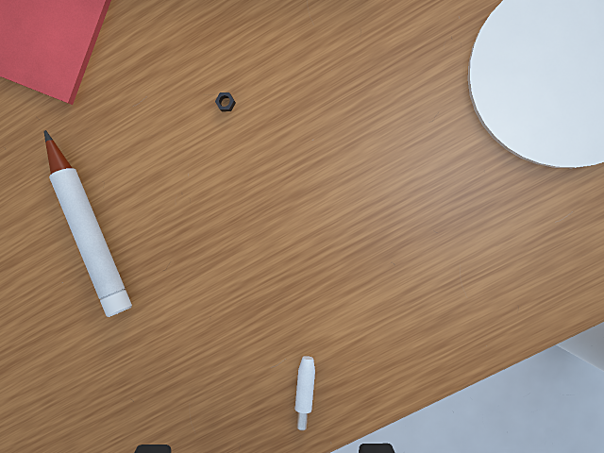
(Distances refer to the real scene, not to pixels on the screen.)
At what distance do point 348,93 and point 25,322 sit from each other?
239 millimetres

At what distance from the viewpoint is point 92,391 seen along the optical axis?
26.2 centimetres

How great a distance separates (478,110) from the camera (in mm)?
238

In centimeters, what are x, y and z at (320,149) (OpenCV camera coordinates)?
(1.0, -4.4, 25.0)

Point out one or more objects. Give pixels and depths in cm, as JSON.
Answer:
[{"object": "marker", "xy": [86, 231], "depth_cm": 24.7}, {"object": "tile", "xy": [40, 42], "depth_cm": 25.9}, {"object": "nut", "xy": [220, 100], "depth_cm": 25.2}, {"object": "coaster", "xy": [573, 77], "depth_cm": 23.4}, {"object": "plug", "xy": [305, 391], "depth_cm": 24.2}]

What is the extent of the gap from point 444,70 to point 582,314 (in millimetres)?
150

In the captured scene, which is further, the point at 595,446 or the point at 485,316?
the point at 595,446

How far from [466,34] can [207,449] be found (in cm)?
27.7

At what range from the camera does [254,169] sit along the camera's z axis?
0.253 m

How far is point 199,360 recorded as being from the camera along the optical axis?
25.6 cm

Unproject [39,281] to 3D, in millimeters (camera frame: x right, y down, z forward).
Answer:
(-162, 34, 265)

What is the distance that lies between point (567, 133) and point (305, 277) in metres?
0.158

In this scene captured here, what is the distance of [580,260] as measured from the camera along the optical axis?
0.238 metres

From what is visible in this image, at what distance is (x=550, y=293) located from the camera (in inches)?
9.43

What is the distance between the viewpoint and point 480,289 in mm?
243

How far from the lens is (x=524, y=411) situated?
834 mm

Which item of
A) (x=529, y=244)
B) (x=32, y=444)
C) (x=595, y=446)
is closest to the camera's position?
(x=529, y=244)
